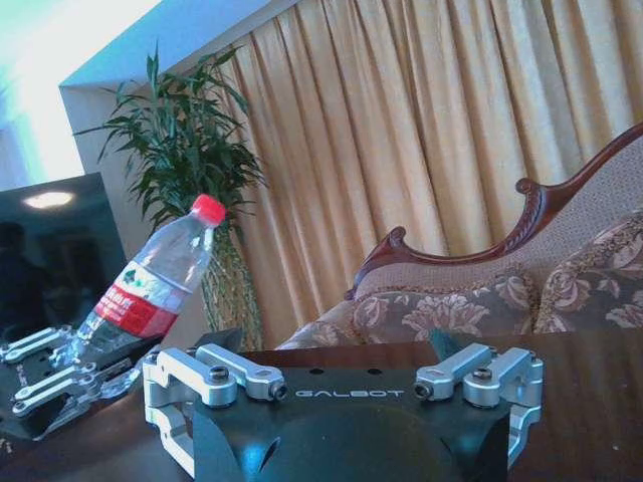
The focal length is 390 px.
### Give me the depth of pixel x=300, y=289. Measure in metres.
about 2.757 metres

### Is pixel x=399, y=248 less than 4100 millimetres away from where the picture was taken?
yes

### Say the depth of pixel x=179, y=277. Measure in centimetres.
about 37.9 centimetres

